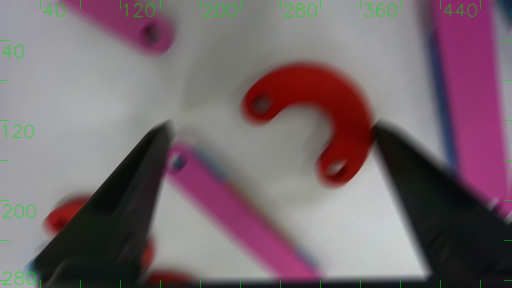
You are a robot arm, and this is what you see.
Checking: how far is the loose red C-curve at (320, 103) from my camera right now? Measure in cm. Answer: 12.6
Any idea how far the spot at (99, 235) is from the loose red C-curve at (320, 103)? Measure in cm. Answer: 10.3
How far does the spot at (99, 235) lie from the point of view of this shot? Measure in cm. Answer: 6.7
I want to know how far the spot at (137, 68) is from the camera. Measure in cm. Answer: 13.1
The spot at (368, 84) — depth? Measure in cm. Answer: 12.6
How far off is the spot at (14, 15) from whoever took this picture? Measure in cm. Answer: 12.8
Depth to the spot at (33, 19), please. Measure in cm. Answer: 12.8
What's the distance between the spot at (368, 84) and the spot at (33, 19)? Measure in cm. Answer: 17.0
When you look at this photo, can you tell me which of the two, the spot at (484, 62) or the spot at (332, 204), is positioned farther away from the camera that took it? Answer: spot at (332, 204)
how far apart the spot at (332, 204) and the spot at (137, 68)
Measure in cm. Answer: 13.0
